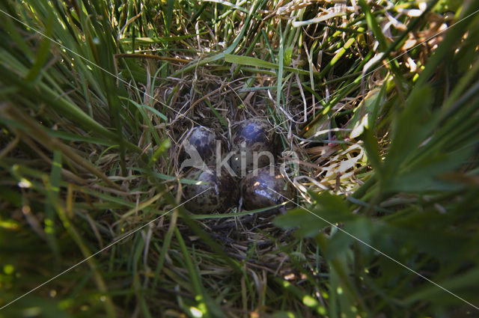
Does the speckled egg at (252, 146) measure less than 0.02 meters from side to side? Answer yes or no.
No.
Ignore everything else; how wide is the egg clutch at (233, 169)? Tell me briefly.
For the egg clutch at (233, 169), the width is 0.065 meters.
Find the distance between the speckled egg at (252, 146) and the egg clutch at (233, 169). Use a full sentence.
The 3D distance between the speckled egg at (252, 146) and the egg clutch at (233, 169) comes to 0.023 meters.
